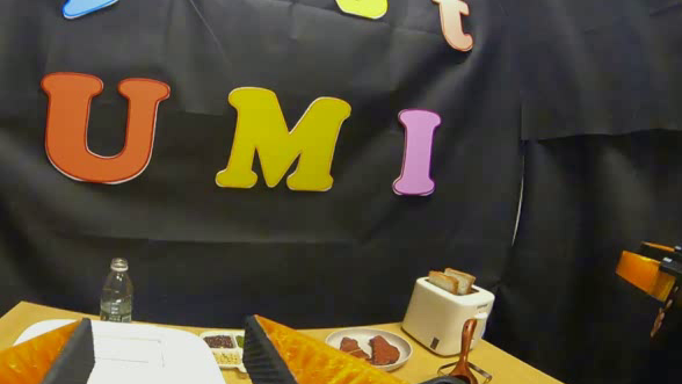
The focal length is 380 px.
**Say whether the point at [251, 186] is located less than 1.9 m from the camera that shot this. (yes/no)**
Yes.

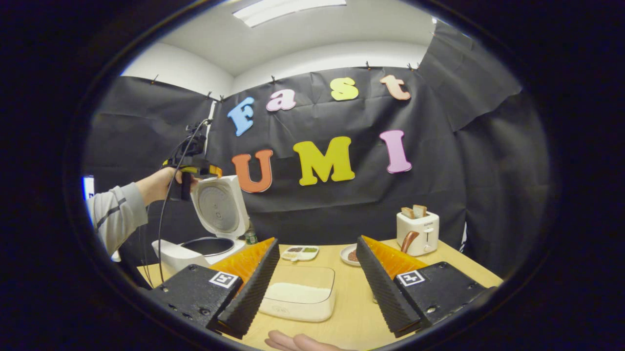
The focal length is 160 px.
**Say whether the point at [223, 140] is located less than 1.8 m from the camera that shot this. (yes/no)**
Yes.

